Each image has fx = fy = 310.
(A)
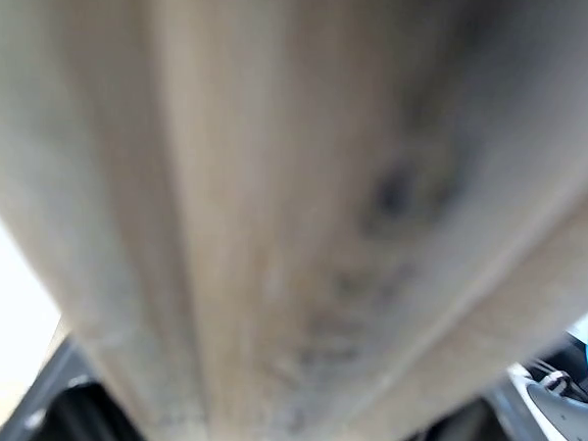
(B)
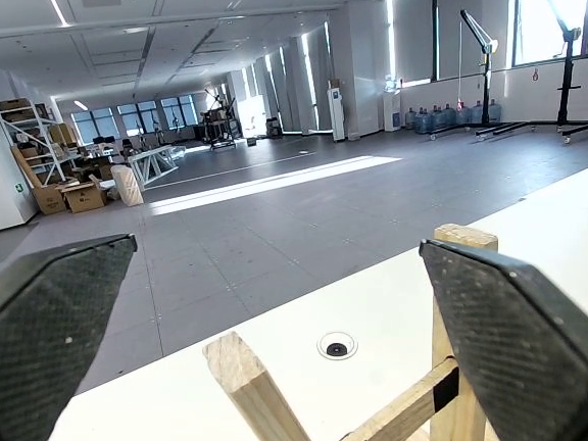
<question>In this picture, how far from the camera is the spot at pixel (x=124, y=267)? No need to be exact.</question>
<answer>~9 cm</answer>
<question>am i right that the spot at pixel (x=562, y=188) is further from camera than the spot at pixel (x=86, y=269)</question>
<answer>yes</answer>
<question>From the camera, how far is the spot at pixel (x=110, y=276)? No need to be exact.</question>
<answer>~8 cm</answer>
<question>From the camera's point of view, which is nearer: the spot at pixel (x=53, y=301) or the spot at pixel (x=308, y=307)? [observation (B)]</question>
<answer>the spot at pixel (x=53, y=301)</answer>
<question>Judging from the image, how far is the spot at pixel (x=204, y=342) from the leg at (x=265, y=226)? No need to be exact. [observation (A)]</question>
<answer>~2 cm</answer>
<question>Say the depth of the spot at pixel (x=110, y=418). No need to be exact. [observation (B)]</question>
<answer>~38 cm</answer>
